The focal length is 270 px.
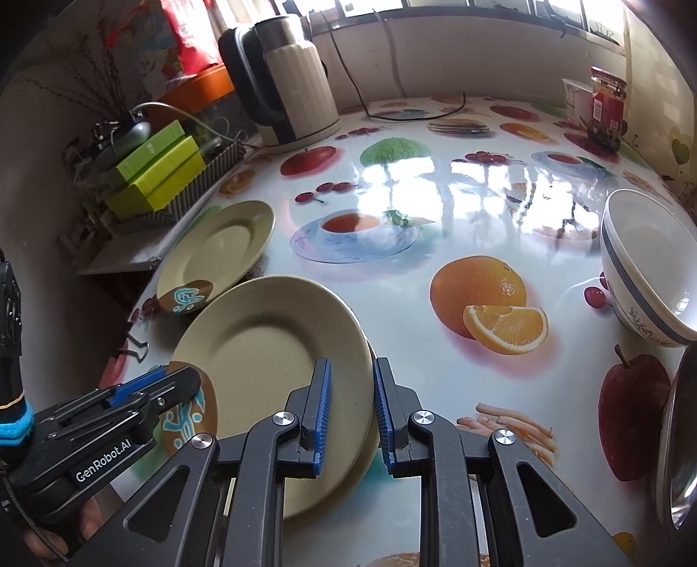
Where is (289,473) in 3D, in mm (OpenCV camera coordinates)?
(-17, 51, 64)

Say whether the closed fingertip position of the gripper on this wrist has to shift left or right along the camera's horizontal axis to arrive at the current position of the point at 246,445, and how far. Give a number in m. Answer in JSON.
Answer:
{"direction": "left", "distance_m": 0.030}

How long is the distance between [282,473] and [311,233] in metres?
0.202

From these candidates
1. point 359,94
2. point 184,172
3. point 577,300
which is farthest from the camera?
point 359,94

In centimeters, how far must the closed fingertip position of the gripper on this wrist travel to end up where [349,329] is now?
2.0

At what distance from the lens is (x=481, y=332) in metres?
0.141

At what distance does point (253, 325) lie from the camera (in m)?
0.166

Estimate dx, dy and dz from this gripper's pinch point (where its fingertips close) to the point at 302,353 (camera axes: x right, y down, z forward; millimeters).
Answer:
(-26, -5, 14)

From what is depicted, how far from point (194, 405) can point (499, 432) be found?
0.168 meters

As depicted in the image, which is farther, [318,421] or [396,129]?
[396,129]

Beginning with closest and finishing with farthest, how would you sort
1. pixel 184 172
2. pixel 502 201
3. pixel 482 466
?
pixel 482 466 → pixel 502 201 → pixel 184 172

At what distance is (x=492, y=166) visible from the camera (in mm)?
232

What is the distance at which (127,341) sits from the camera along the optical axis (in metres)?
0.230

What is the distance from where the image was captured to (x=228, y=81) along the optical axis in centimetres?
38.8

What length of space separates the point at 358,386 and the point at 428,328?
0.061 metres

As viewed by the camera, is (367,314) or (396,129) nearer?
(367,314)

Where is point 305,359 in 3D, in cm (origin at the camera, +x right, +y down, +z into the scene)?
(-2.3, 3.4, 14.1)

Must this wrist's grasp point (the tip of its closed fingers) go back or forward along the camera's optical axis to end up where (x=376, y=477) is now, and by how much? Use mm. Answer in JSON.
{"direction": "back", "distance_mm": 18}

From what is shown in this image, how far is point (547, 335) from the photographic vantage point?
12.6 cm

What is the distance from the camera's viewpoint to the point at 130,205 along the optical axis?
370 millimetres

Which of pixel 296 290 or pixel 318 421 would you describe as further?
pixel 296 290

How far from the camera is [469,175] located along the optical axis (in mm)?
230

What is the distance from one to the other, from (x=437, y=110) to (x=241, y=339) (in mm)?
475

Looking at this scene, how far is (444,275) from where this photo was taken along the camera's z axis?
17.0cm

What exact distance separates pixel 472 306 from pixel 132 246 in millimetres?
574

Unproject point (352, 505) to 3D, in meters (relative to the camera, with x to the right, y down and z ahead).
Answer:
(0.002, 0.105, 0.105)

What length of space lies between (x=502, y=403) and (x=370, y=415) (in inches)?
2.83
